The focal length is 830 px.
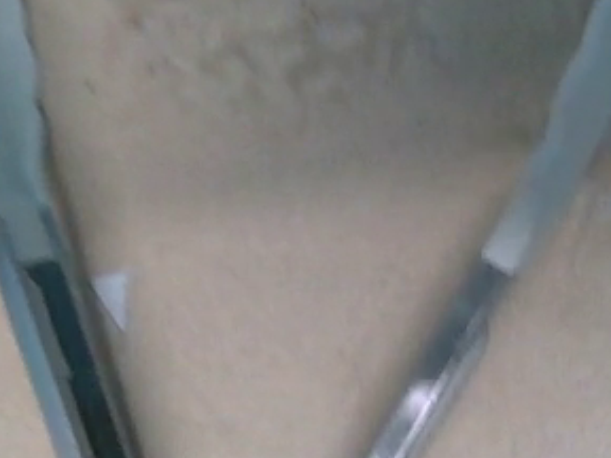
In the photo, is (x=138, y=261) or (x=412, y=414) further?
(x=138, y=261)

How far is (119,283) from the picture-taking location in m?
0.20

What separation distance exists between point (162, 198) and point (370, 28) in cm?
6.2

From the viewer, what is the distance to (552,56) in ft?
0.59

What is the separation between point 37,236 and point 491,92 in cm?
10.7

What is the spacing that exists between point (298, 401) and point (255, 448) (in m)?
0.01

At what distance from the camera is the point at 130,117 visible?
0.20 metres

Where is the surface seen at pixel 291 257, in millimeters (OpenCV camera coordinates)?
(-3, 7, 191)

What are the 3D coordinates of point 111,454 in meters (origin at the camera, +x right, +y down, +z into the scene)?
(-0.044, 0.051, 0.190)

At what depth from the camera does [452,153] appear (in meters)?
0.18

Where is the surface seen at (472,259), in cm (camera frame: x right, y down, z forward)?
(3.7, 0.7, 18.3)

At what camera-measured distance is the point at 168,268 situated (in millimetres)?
197

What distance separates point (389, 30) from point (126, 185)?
0.234 ft

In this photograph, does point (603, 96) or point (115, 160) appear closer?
point (603, 96)

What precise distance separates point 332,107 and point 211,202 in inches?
1.41

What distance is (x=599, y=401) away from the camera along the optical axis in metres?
0.18

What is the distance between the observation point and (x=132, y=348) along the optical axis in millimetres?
199

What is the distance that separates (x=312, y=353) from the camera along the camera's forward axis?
19.0cm

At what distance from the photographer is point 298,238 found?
19.1 cm

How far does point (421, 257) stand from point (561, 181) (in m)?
0.04

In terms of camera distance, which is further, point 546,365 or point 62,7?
point 62,7
